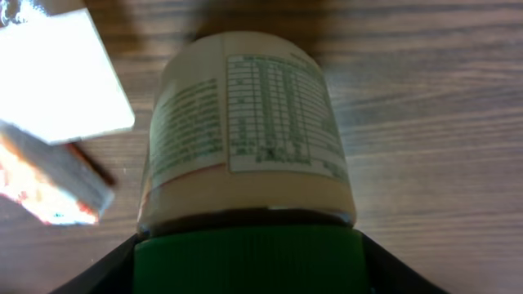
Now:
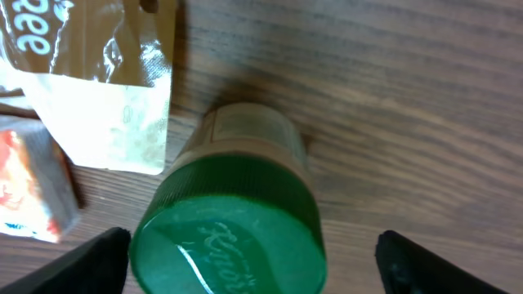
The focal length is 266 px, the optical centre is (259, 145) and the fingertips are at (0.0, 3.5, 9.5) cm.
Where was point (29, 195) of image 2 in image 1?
[40, 184]
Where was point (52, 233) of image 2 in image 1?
[88, 214]
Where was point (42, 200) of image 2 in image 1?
[58, 185]
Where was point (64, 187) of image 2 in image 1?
[80, 168]
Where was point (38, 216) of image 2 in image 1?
[65, 202]
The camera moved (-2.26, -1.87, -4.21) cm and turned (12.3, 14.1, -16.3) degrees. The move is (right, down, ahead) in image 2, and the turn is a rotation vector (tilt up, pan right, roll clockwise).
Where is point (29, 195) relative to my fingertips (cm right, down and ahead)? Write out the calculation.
In image 1: (40, 184)
Lens distortion: small
Without the rotation = (40, 184) rotated by (-12.3, -14.1, 16.3) degrees = (-126, 168)
Shift in x = -126 - 29 = -155 px
Pixels from centre = -126 - 259 = -385 px
Depth = (focal length * move right - pixels from centre * move ahead) / shift = (266 * (-2.26) - (-385) * (-4.21)) / (-155) = (-601.16 - 1620.85) / (-155) = -2222.01 / (-155) = 14.3 cm
Right of the camera = (x - centre x) * depth / focal length = (29 - 259) * 14.3 / 266 = -12.4 cm
Down from the camera = (y - centre y) * depth / focal length = (195 - 145) * 14.3 / 266 = 2.7 cm
From the fingertips = (right, down, depth) - fingertips = (-12.4, 2.7, 14.3) - (0.0, 3.5, 9.5) = (-12.4, -0.8, 4.8) cm
Between the fingers? no
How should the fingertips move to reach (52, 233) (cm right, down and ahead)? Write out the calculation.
In image 1: (88, 214)
Lens distortion: small
Without the rotation = (88, 214) rotated by (-12.3, -14.1, 16.3) degrees = (-71, 224)
Shift in x = -71 - 52 = -123 px
Pixels from centre = -71 - 259 = -330 px
Depth = (focal length * move right - pixels from centre * move ahead) / shift = (266 * (-2.26) - (-330) * (-4.21)) / (-123) = (-601.16 - 1389.3) / (-123) = -1990.46 / (-123) = 16.2 cm
Right of the camera = (x - centre x) * depth / focal length = (52 - 259) * 16.2 / 266 = -12.6 cm
Down from the camera = (y - centre y) * depth / focal length = (233 - 145) * 16.2 / 266 = 5.4 cm
From the fingertips = (right, down, depth) - fingertips = (-12.6, 5.4, 16.2) - (0.0, 3.5, 9.5) = (-12.6, 1.9, 6.7) cm
Between the fingers? no
